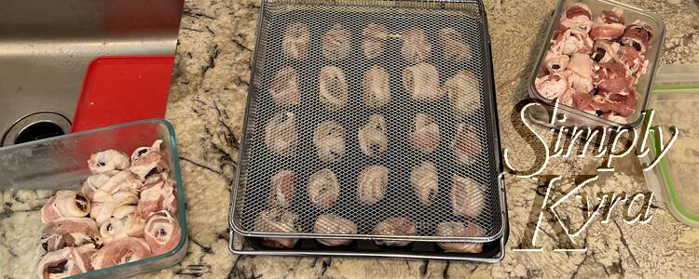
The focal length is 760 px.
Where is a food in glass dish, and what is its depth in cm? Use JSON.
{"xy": [596, 62], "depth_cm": 88.2}
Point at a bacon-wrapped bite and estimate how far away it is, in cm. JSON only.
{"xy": [120, 252], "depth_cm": 78.1}
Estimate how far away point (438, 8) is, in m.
0.92
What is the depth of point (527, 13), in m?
0.96
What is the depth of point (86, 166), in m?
0.86
